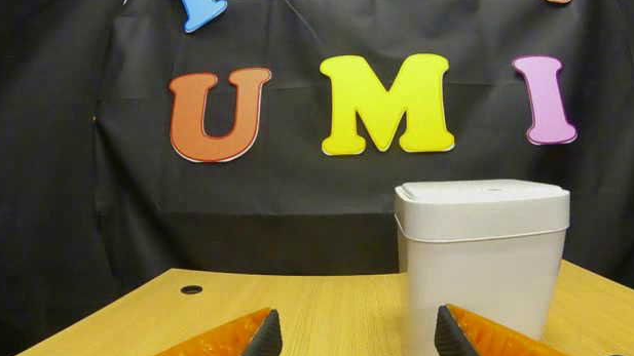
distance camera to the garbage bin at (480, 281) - 268 mm
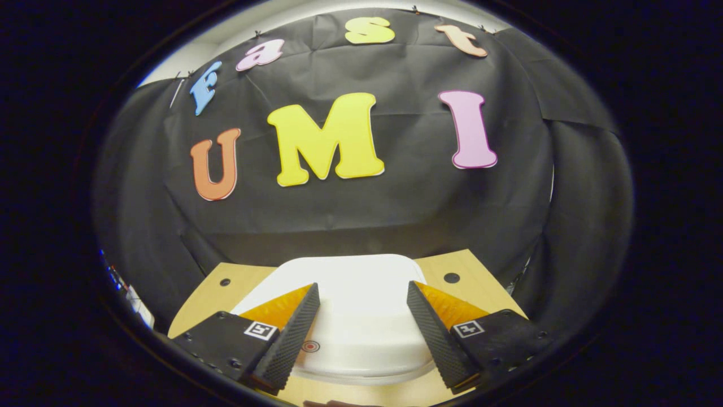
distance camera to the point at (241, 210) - 557 mm
